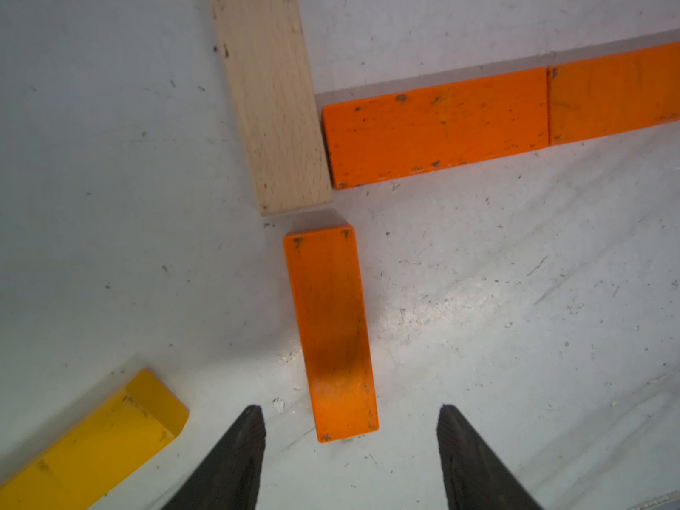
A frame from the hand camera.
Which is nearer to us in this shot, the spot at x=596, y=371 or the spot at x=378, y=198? The spot at x=378, y=198.
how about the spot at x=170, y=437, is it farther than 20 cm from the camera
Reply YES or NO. NO.
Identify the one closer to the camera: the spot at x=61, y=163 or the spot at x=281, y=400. The spot at x=61, y=163.
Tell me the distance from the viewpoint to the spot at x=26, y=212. Roughly 11.1 cm.
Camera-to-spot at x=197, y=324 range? Roughly 12.7 cm.
